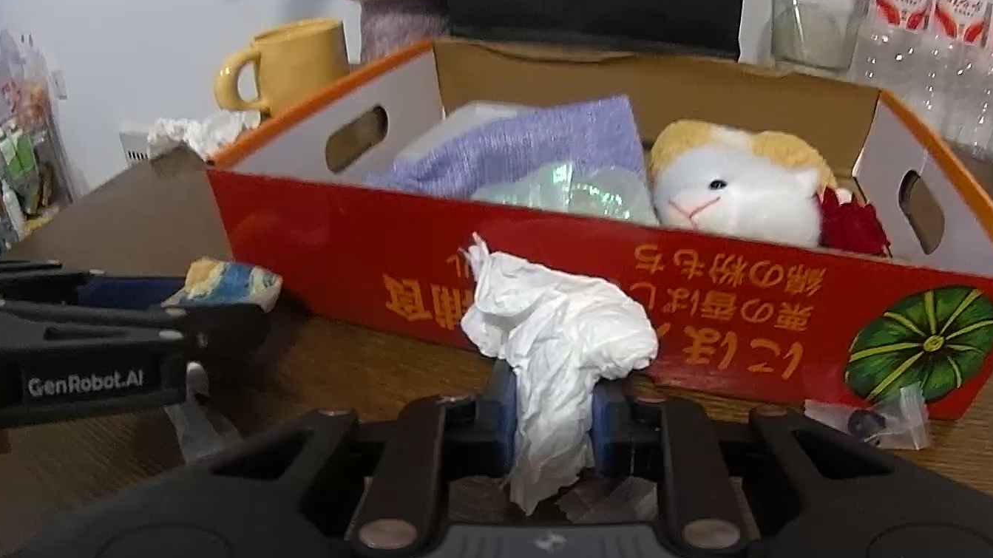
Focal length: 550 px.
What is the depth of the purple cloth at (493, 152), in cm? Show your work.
Real size ≈ 12.3 cm
Edge pixels: (396, 163), (639, 136)
Size in the image = sqrt((639 - 396)^2 + (163 - 136)^2) = 244 px
Depth = focal length * real size / size in the image = 550 * 12.3 / 244 = 27.7 cm
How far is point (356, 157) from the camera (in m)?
0.305
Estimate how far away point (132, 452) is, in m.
0.153
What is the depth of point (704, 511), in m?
0.060
